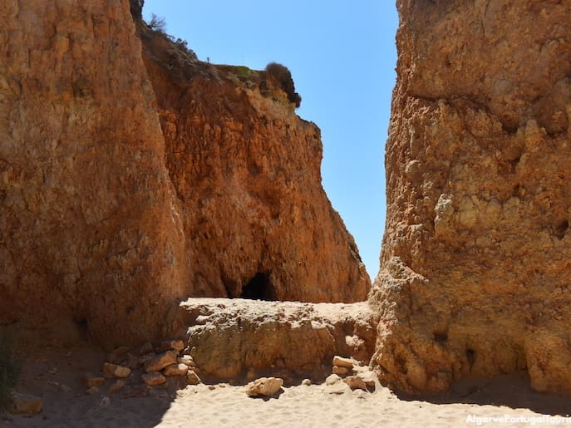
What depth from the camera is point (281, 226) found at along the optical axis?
1452 centimetres

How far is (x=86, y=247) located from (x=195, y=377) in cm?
258

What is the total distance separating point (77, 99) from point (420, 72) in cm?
518

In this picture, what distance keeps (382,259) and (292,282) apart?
6.44 meters

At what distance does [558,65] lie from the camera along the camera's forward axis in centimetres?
663

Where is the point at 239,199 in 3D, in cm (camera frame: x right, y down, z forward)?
(-110, -36, 1340)

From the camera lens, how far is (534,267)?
6.33m

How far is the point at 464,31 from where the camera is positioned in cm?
732

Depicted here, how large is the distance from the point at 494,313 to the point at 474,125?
2370 millimetres

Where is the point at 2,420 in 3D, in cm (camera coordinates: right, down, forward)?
(-292, 213, 577)

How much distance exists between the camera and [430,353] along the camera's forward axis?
22.0 feet

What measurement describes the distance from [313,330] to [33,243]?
4214 mm

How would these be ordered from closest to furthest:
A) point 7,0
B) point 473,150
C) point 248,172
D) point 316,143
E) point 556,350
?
point 556,350 → point 473,150 → point 7,0 → point 248,172 → point 316,143

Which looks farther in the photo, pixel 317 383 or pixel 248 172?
pixel 248 172

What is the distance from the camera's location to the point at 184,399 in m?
7.02

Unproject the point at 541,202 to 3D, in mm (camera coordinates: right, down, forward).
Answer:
(2965, -135, 6450)

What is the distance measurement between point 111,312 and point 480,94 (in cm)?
594

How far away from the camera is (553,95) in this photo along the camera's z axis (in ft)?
21.7

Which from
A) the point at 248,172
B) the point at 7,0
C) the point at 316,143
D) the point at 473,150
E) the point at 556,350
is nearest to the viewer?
the point at 556,350

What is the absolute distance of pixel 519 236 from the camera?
21.4 feet

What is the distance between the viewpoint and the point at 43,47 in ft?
28.0

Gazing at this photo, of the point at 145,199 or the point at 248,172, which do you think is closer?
the point at 145,199

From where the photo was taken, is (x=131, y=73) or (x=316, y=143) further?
(x=316, y=143)
